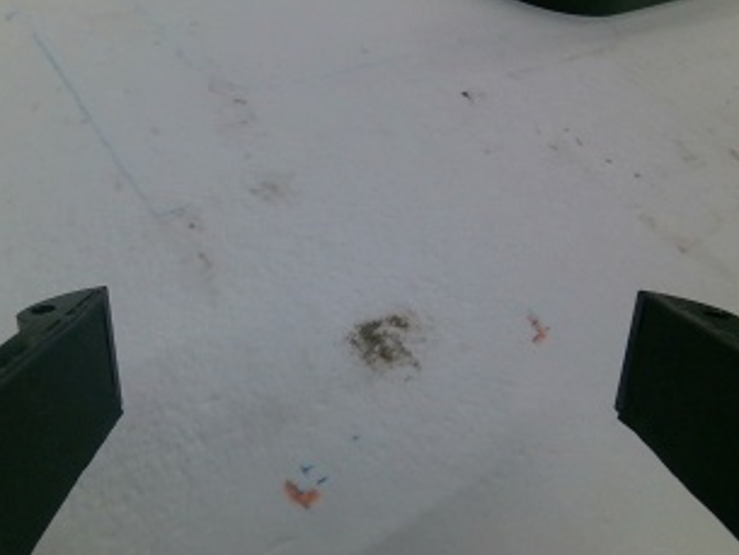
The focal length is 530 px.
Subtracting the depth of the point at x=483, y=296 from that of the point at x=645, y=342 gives -0.095 m.
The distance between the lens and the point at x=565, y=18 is 0.361 m.
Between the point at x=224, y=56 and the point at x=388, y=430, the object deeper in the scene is the point at x=224, y=56.
